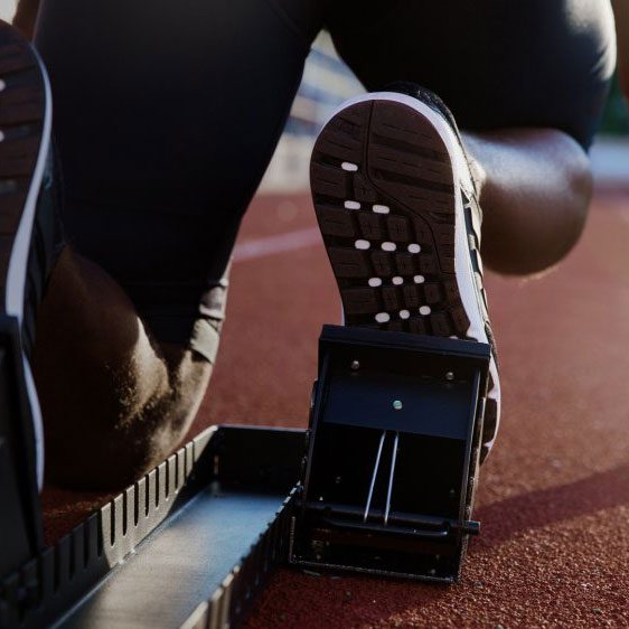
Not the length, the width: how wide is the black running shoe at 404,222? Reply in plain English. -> I'd put it at 10.4 centimetres.
